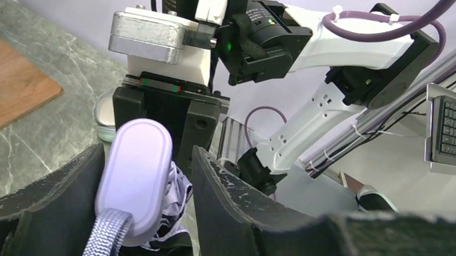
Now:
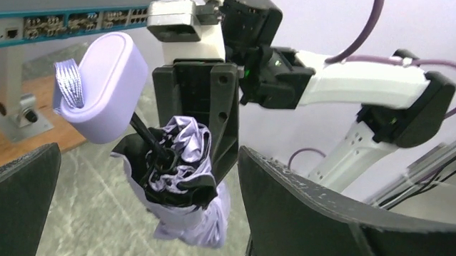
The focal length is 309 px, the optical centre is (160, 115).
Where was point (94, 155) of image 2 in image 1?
[31, 132]
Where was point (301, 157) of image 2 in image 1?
[259, 115]
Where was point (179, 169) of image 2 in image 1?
hidden
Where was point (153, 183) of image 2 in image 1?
moved
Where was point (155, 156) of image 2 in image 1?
moved
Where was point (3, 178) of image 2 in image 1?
on the gripper
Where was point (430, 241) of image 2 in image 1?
on the gripper
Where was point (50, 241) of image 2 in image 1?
out of view
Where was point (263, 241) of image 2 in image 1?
on the gripper
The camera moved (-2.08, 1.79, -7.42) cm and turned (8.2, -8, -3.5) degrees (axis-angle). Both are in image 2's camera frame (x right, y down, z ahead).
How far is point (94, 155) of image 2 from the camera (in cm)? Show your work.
Match in image 1: (31, 132)
Lens distortion: small
Without the rotation = (31, 132) rotated by (-8.2, 8, 3.5) degrees = (75, 169)
Parallax in x = 75 - 94 = -19 px
Pixels from centre = 75 - 160 = -85 px
Depth = (focal length · move right - pixels from centre · move ahead) / parallax = (309 · (-2.08) - (-85) · (-7.42)) / (-19) = (-642.72 - 630.7) / (-19) = -1273.42 / (-19) = 67.0 cm
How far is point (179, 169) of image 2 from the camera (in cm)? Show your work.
Match in image 1: hidden, so can't triangulate
Depth by eye ≈ 22.4 cm
